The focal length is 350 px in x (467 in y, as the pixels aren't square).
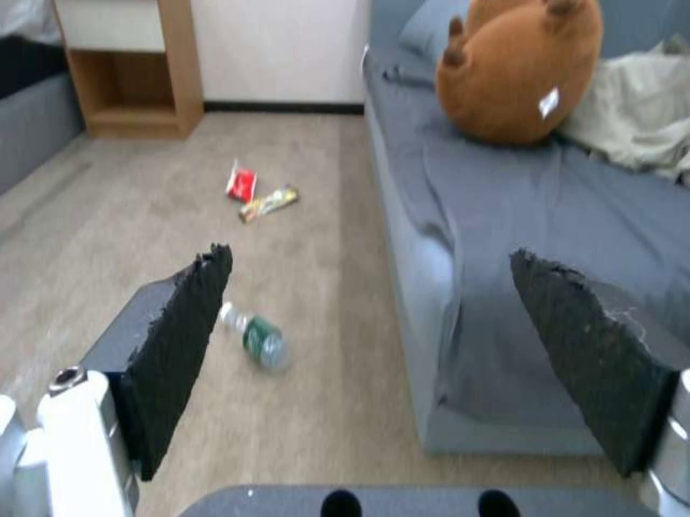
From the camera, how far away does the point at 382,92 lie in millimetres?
946

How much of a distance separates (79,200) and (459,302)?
1259 millimetres

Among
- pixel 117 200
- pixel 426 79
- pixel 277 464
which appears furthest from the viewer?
pixel 117 200

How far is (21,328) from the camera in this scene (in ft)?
2.514

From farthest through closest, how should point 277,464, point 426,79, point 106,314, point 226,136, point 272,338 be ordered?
point 226,136 > point 426,79 > point 106,314 > point 272,338 > point 277,464

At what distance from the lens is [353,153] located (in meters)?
1.520

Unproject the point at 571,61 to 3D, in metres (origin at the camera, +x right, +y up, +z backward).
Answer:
(0.378, 0.250, -0.587)

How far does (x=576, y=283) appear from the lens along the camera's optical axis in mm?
96

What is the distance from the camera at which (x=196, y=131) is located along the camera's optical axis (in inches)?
64.06

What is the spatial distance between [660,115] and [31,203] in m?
1.682

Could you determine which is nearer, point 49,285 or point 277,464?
point 277,464

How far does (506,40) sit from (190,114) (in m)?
1.418

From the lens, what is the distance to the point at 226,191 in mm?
1194

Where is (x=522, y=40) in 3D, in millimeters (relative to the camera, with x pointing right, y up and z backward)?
(306, 287, -609)

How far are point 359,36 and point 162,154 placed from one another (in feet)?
3.245

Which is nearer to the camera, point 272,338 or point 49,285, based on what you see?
point 272,338

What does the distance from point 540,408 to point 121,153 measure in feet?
5.175

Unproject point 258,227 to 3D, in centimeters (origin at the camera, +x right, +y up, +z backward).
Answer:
(-27.4, 7.3, -108.9)

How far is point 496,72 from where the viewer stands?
0.623 meters

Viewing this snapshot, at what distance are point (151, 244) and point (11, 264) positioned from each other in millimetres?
331

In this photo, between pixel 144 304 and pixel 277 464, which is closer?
pixel 144 304

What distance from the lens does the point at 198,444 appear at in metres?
0.608

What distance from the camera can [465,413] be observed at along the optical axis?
0.471 meters
